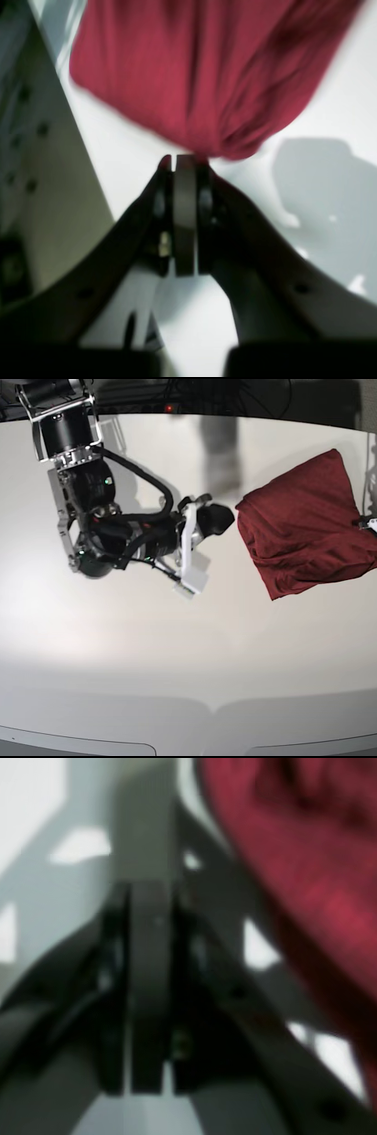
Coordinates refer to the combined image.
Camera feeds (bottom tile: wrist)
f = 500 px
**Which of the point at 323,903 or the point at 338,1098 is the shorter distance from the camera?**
the point at 338,1098

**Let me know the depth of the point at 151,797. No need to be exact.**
about 15 centimeters

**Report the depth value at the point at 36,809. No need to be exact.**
about 15 centimeters

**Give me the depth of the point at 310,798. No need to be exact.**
about 15 centimeters

